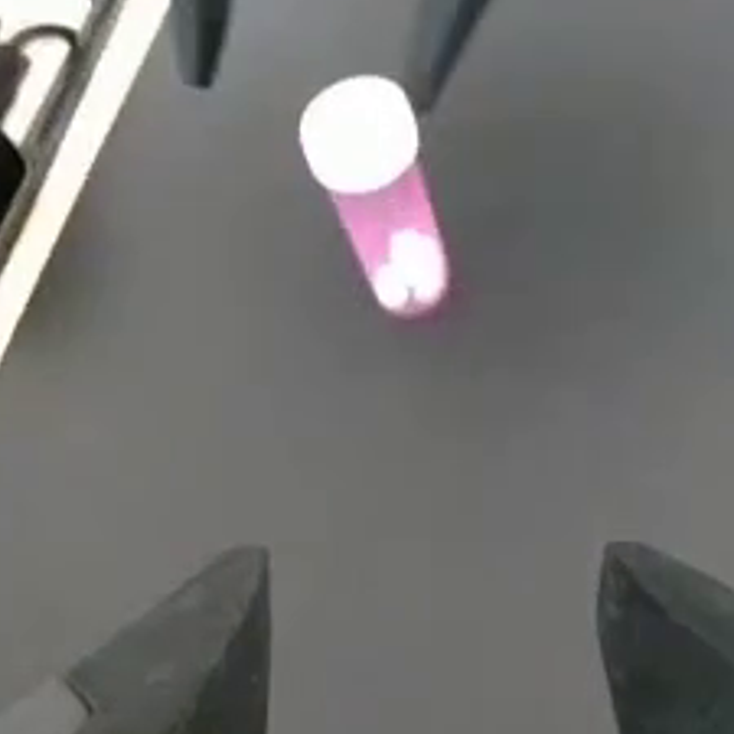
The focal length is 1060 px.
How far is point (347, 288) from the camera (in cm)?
30.5
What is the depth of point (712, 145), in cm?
29.2
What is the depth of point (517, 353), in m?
0.277
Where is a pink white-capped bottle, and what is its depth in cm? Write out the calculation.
Pixel: (360, 132)
Endpoints: (342, 217), (423, 177)
Apparent size = √((423 - 342)² + (217 - 177)²) = 90 px
Real size ≈ 2.2 cm
Distance from the camera = focal length × real size / apparent size = 1060 × 2.2 / 90 = 25.9 cm
